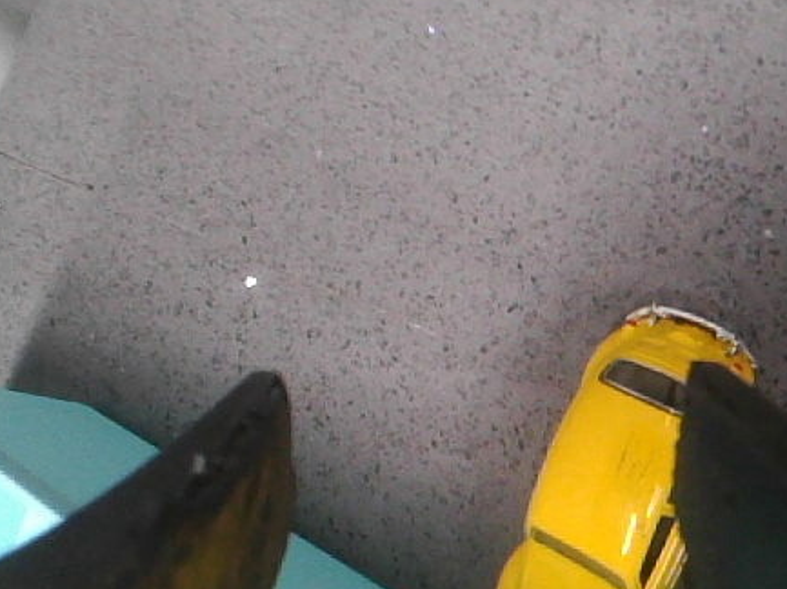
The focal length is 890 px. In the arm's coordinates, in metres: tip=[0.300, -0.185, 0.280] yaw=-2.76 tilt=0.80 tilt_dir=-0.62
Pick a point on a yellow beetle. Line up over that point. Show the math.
Yellow beetle: at (589, 579)
Going straight down, the gripper lands at: (736, 492)
Gap right in the image ≈ -0.031 m
Gap up in the image ≈ -0.022 m
Image right, in the arm's axes = (cos(yaw), sin(yaw)) = (cos(-2.76), sin(-2.76)) = (-0.928, -0.372)
Image up, in the arm's axes = (-sin(yaw), cos(yaw)) = (0.372, -0.928)
Move = gap right × image right + gap up × image up = -0.031 × (-0.928, -0.372) + (-0.022) × (0.372, -0.928) = (0.021, 0.032) m
New position = tip + move = (0.300, -0.185) + (0.021, 0.032) = (0.321, -0.153) m
Length of the move = √(0.021² + 0.032²) = 0.038 m
Already lined up (within 0.02 m)? 0.038 ≥ 0.02, so no
